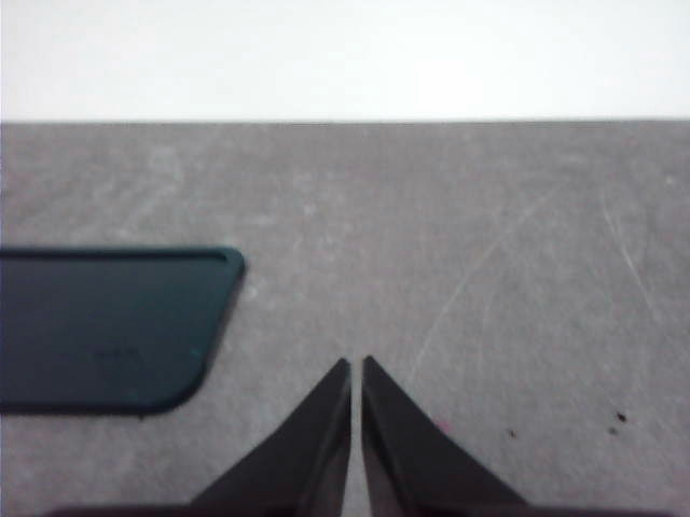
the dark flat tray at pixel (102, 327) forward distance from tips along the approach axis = 18 centimetres
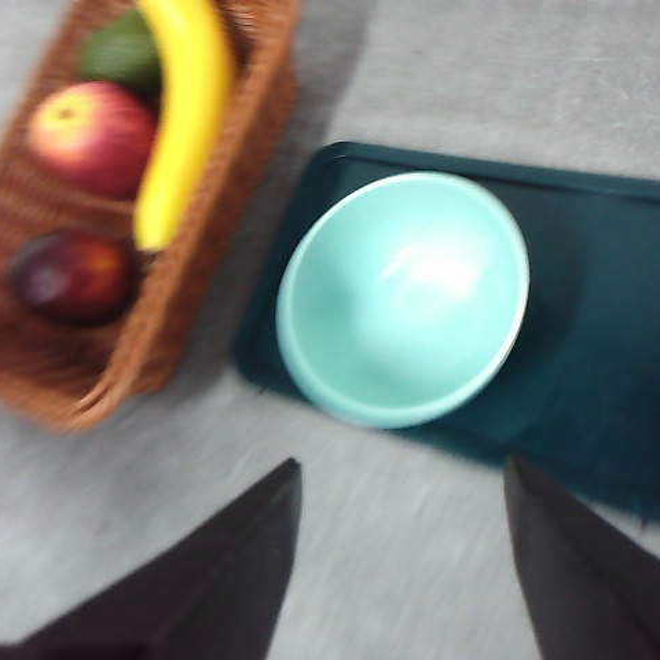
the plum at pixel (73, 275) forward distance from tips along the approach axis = 24 centimetres
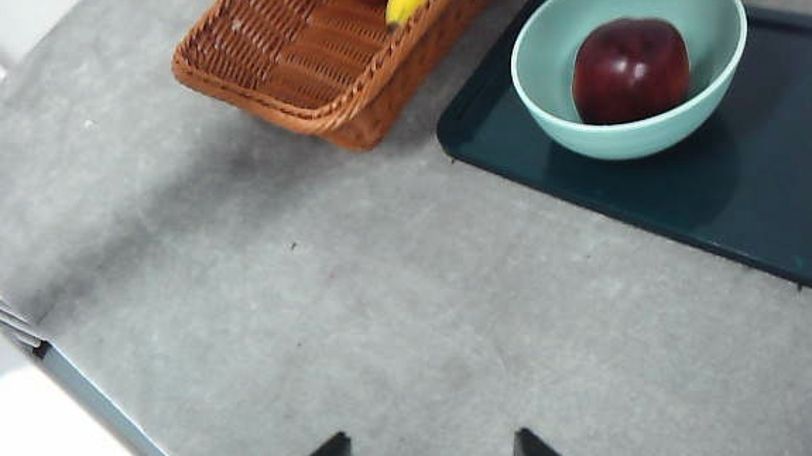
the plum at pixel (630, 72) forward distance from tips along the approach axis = 25 centimetres
